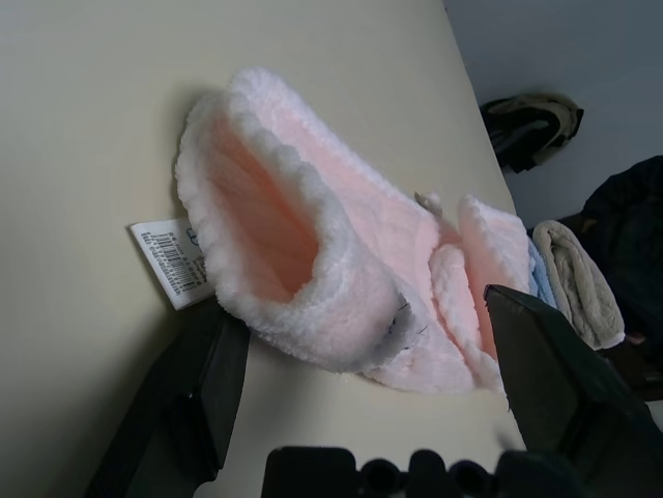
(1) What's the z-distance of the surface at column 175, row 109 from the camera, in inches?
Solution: It's about 5.1 inches away.
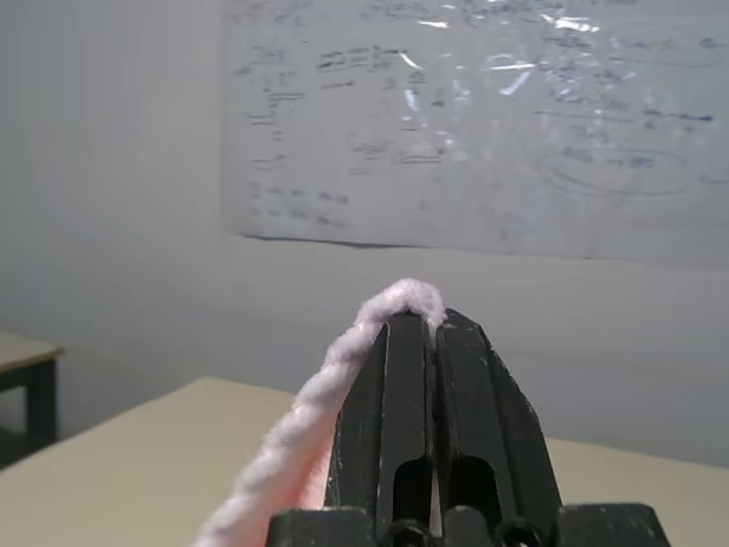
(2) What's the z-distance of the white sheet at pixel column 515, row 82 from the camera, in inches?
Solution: It's about 46.0 inches away.
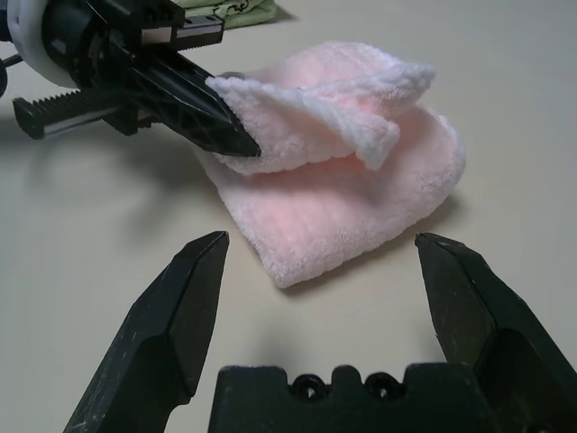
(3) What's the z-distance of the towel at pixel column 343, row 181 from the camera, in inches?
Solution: It's about 7.7 inches away.
